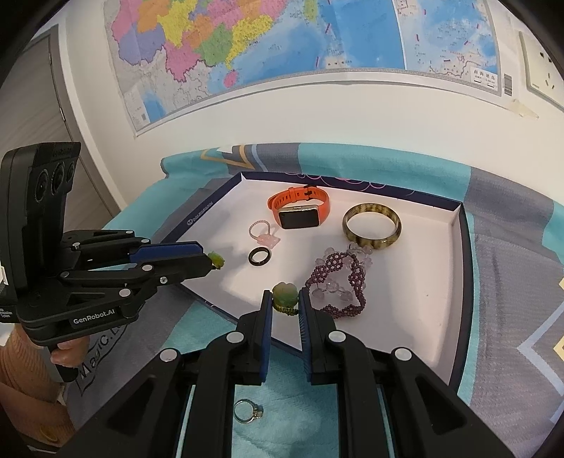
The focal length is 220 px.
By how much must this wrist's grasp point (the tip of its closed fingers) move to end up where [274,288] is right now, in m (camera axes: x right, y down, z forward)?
(-0.007, -0.009, -0.001)

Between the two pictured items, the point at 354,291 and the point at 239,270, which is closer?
the point at 354,291

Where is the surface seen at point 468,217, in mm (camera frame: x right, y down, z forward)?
(219, -31, 186)

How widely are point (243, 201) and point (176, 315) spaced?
0.18m

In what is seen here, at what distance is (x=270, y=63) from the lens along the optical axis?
0.786ft

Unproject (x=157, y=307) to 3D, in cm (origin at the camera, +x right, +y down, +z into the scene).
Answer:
(-13.7, 6.9, 19.9)

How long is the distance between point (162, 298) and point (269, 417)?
0.17 m

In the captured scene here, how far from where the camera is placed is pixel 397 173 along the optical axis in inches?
9.76

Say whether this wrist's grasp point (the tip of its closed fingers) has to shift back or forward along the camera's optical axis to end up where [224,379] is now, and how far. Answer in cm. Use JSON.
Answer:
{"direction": "back", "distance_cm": 7.2}

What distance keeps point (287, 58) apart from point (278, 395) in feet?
1.25

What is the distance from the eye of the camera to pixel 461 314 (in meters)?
0.11

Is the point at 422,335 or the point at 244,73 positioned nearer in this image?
the point at 422,335

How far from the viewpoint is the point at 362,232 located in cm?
20.8

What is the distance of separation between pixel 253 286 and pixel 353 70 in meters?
0.28

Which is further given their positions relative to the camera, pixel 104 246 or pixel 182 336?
pixel 182 336

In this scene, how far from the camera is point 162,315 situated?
0.19m

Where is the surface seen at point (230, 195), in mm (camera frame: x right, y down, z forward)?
(-78, -70, 301)

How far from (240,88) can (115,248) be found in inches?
12.48

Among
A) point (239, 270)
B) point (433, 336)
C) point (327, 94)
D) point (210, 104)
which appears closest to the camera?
point (433, 336)

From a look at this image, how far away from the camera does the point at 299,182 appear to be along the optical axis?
26.8 centimetres

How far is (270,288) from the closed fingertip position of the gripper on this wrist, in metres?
0.06

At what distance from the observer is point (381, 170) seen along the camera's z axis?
25.8 centimetres

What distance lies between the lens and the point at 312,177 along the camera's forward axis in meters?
0.25

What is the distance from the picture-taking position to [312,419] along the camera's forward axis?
10.4 cm

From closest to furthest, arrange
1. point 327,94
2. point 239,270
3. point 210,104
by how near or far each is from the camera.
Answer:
1. point 239,270
2. point 327,94
3. point 210,104

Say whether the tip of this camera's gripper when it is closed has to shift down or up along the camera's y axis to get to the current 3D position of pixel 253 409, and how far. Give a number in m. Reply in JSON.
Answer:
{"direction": "down", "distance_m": 0.077}

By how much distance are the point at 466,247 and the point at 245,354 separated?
0.19 meters
